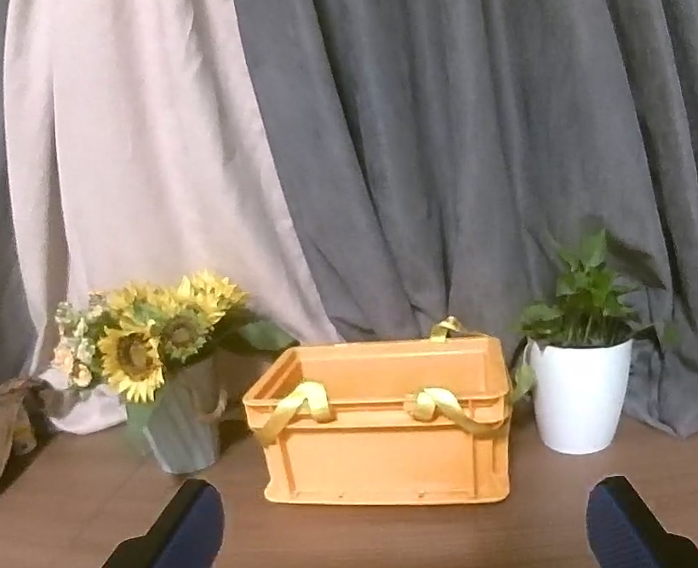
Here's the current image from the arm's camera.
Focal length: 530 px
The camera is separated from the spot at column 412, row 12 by 68 cm.
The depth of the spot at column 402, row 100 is 70 cm.
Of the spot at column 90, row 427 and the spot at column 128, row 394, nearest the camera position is the spot at column 128, row 394.
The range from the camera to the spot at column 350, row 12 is 65 cm.
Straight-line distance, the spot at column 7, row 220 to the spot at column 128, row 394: 51 cm.
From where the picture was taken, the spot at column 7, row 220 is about 83 cm away.
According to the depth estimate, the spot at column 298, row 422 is 56 cm from the camera.
